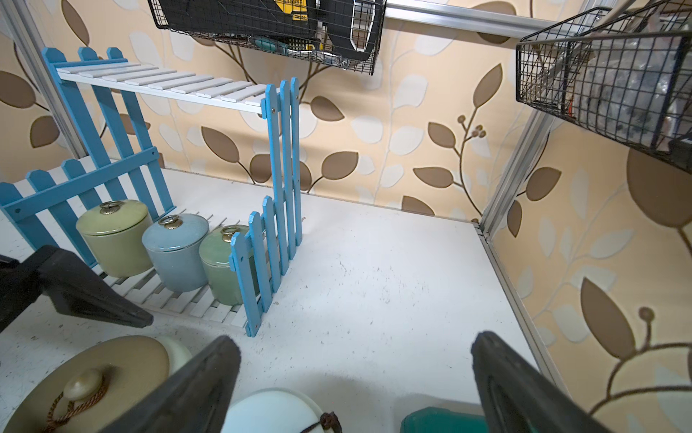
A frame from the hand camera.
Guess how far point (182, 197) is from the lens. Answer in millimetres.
603
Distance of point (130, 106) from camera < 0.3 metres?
no
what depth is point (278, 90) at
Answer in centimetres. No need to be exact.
33
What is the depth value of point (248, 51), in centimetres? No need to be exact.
55
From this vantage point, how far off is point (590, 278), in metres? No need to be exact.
0.38
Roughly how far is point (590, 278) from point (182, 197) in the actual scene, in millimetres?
834
